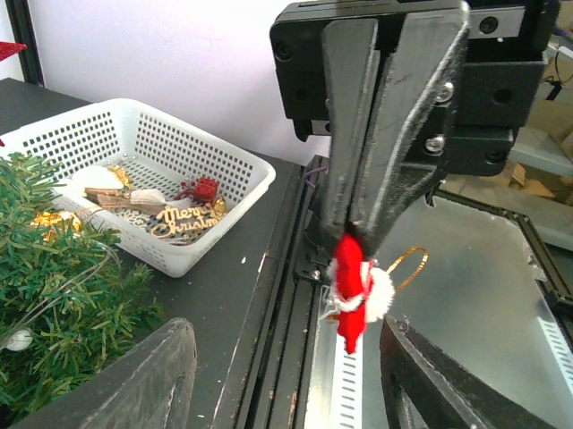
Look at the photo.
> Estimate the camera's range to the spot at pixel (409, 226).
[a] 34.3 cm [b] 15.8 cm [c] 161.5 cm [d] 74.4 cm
[d] 74.4 cm
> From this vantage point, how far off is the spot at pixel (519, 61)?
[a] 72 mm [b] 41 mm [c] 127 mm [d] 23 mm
[c] 127 mm
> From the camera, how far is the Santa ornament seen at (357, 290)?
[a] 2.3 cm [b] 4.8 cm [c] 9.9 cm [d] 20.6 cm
[c] 9.9 cm
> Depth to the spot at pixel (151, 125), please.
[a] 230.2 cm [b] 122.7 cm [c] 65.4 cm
[c] 65.4 cm
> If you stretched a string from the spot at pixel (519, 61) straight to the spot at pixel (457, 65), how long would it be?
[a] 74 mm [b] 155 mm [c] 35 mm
[c] 35 mm
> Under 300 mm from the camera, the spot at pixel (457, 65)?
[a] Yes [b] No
[a] Yes
